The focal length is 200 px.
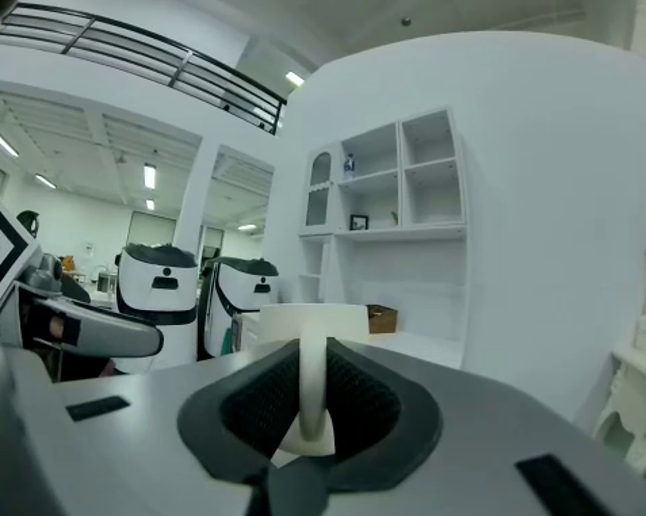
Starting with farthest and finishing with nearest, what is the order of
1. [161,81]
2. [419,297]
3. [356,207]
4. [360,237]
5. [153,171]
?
[153,171]
[161,81]
[356,207]
[360,237]
[419,297]

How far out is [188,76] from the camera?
173.3 centimetres

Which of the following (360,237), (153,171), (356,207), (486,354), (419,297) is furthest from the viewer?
(153,171)

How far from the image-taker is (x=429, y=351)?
0.743m

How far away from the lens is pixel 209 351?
144.6cm

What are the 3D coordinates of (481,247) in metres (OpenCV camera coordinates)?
(0.770, -0.038, 0.864)

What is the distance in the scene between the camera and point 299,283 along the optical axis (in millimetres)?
1364

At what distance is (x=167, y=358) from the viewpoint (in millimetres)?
1101

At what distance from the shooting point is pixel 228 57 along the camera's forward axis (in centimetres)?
213.2

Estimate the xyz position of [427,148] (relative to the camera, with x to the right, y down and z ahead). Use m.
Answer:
(0.641, -0.652, 1.070)

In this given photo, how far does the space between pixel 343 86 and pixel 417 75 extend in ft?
2.897

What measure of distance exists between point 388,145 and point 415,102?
1.441 ft

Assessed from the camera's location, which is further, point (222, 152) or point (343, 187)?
point (222, 152)

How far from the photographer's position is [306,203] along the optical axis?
136.6 cm

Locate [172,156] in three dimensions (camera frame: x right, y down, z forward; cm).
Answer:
(-238.4, -157.2, 254.6)

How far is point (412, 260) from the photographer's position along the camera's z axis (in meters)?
1.136

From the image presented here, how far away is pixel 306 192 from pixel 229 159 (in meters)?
1.845

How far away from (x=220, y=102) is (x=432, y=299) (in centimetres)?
327.3

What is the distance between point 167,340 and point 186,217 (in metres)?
1.278

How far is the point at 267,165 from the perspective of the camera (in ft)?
8.056

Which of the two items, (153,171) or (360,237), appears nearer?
(360,237)

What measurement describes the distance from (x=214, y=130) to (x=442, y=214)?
2.420 metres

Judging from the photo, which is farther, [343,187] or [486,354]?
[343,187]
